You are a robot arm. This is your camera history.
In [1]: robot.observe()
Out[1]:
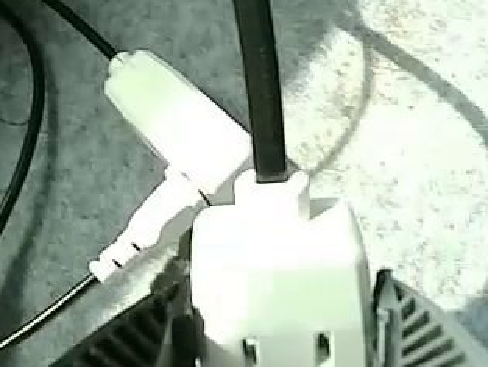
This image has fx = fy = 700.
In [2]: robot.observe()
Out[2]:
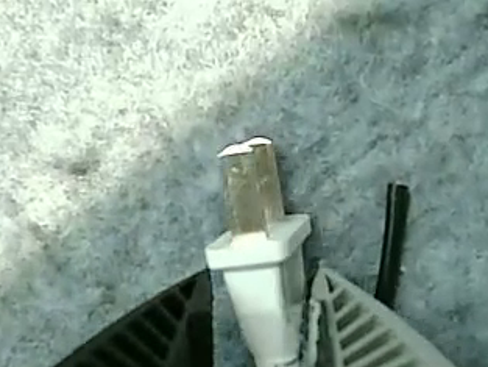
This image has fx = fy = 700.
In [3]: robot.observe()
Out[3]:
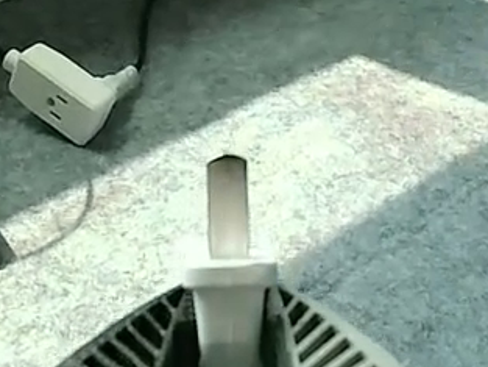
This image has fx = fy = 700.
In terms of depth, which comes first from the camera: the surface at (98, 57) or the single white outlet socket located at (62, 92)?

The single white outlet socket located at (62, 92)

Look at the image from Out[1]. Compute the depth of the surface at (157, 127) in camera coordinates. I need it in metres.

0.204 metres

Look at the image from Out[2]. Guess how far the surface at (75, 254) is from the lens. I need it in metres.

0.137 metres

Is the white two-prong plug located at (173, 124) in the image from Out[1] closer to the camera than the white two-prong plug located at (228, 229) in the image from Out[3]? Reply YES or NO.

NO

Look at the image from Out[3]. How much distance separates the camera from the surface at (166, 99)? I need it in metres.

0.400 metres

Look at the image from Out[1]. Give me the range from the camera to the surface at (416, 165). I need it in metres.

0.211 metres

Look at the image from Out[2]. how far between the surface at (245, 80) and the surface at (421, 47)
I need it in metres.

0.033 metres

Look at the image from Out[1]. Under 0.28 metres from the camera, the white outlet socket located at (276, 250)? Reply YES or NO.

YES

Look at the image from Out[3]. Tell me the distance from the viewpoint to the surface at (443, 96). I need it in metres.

0.425 metres

